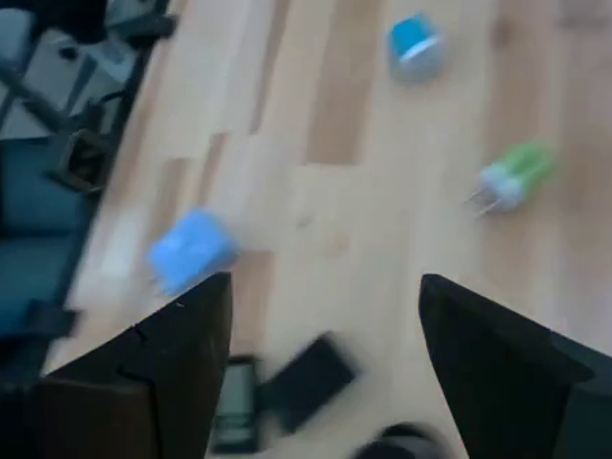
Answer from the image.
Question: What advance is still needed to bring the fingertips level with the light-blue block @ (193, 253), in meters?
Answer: Still 0.199 meters.

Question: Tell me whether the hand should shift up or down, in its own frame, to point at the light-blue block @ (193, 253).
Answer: Go down.

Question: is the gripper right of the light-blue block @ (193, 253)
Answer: yes

